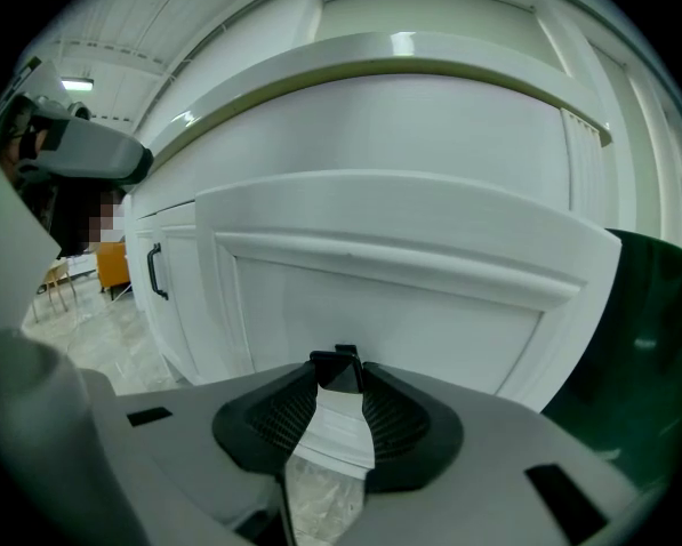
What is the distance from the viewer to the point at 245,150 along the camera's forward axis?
0.68m

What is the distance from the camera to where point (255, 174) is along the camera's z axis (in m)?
0.69

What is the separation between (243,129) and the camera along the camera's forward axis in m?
0.66

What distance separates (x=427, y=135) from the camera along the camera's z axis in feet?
1.53

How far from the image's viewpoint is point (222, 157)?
73.7 centimetres

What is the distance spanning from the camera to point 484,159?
42.9 centimetres

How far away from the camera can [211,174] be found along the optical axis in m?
0.79
